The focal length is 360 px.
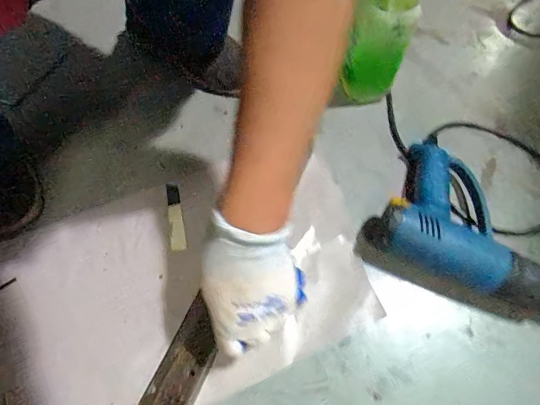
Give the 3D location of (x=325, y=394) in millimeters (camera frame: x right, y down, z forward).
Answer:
(65, 224, 419)

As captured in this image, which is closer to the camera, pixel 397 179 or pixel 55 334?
pixel 55 334

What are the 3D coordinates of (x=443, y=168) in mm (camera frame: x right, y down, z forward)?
(253, -50, 521)

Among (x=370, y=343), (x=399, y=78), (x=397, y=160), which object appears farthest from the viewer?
(x=399, y=78)

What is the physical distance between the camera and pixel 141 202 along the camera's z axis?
523 mm

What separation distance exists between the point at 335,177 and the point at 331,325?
0.709 ft

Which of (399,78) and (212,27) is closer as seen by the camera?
(212,27)

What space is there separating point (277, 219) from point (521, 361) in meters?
0.360

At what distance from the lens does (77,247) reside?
49.2 centimetres

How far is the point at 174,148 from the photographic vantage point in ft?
1.863

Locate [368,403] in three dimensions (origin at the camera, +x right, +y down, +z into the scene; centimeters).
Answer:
(11.3, 23.2, 41.3)

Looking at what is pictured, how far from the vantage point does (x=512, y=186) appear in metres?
0.514

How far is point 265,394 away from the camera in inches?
16.49

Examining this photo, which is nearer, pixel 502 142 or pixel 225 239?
pixel 225 239

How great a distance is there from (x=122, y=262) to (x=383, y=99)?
1.583 feet

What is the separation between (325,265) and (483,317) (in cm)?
20.2

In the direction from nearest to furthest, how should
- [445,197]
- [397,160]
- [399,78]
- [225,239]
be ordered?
[225,239] → [445,197] → [397,160] → [399,78]

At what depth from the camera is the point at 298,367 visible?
16.97 inches

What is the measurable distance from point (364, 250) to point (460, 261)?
0.391 feet

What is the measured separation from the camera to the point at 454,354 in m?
0.432

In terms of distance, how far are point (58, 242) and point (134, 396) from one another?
9.05 inches

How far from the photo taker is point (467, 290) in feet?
1.402

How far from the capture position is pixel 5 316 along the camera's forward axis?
0.462 m
